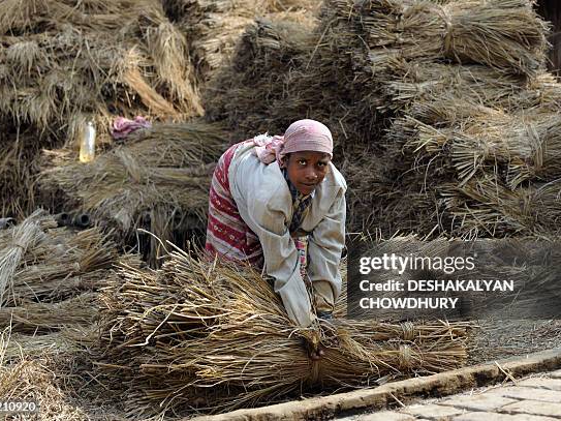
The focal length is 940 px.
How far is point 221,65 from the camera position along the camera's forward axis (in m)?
7.59

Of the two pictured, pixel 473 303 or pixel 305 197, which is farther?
pixel 473 303

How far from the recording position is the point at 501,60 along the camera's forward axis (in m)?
5.87

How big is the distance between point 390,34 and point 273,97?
1.09 meters

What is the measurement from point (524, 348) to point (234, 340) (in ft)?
4.79

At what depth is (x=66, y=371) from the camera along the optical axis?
3.69 metres

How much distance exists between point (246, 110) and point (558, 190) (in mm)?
2477

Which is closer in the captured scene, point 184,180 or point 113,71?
point 184,180

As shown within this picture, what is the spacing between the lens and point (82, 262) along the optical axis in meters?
5.22

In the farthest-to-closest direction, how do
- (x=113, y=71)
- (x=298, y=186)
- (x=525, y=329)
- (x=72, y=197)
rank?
(x=113, y=71), (x=72, y=197), (x=525, y=329), (x=298, y=186)

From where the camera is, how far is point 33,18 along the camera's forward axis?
8.37 meters

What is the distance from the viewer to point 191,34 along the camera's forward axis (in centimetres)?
853

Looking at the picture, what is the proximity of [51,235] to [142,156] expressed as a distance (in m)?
1.53

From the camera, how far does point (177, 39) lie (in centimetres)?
845

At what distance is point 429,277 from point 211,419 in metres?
1.71

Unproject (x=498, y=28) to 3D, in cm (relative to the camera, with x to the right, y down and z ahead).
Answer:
(136, -114, 585)

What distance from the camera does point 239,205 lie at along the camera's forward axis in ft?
12.0

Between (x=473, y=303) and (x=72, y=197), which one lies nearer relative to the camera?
(x=473, y=303)

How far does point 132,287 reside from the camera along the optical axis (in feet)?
11.5

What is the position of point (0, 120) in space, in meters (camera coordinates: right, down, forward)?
(-2.33, -0.75, 7.81)

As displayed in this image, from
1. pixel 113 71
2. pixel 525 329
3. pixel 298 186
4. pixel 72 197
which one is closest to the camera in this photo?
pixel 298 186

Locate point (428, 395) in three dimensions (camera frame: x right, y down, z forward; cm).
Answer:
(55, 69, 346)

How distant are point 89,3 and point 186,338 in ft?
20.0
